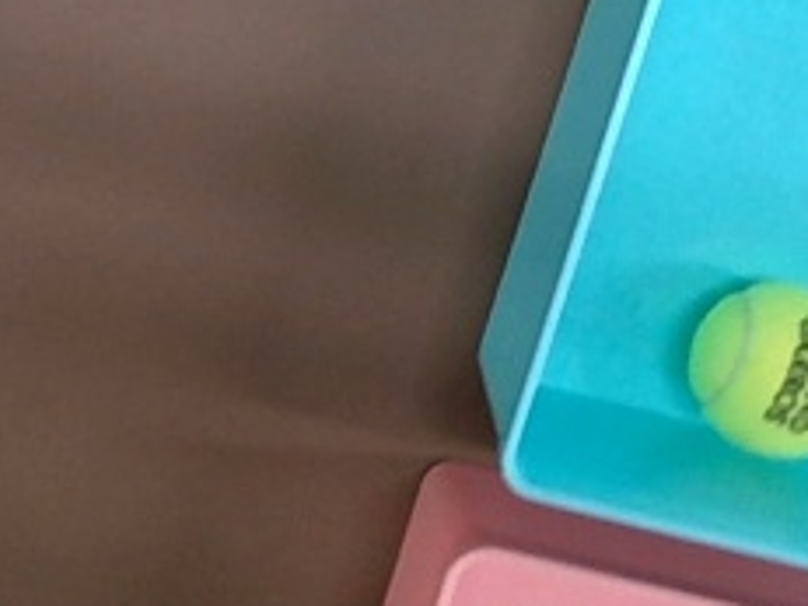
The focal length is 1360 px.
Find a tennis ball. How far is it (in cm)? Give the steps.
Location: (781, 369)
Opposite edges: (781, 281), (781, 457)
Span in pixels = 457 - 281 = 176 px
True span ≈ 6.9 cm
Depth = focal length * true span / span in pixels = 1360 * 6.9 / 176 = 53.3 cm
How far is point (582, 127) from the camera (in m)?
0.494
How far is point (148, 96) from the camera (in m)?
0.550
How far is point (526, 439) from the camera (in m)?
0.521
